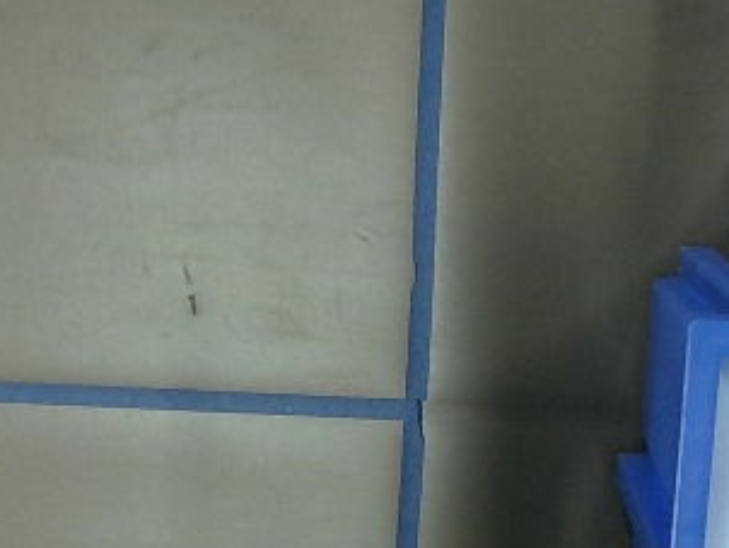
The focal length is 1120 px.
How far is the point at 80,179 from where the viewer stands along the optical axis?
0.50m

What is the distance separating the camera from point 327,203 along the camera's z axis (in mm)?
489

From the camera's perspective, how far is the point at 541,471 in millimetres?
504

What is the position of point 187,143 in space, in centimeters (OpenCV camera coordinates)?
(-7.6, -5.7, 48.9)

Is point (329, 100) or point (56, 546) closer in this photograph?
point (329, 100)

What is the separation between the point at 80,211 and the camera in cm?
50.0

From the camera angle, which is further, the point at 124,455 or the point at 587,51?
the point at 124,455

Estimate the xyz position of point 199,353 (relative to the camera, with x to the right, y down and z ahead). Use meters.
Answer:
(-0.073, 0.035, 0.508)

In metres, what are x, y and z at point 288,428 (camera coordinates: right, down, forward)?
(-0.034, 0.069, 0.511)

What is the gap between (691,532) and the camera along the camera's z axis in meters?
0.36

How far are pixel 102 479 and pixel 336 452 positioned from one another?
0.11 metres

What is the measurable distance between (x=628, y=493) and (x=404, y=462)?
101mm

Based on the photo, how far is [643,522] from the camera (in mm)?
448

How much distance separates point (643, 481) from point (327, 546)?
14.8cm

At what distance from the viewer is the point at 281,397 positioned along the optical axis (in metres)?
0.51

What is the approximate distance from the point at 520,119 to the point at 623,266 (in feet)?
0.26

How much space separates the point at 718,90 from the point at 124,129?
0.838 feet

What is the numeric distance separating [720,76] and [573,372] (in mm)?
144

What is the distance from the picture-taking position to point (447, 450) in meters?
0.51

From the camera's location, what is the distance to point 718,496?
18.58 inches
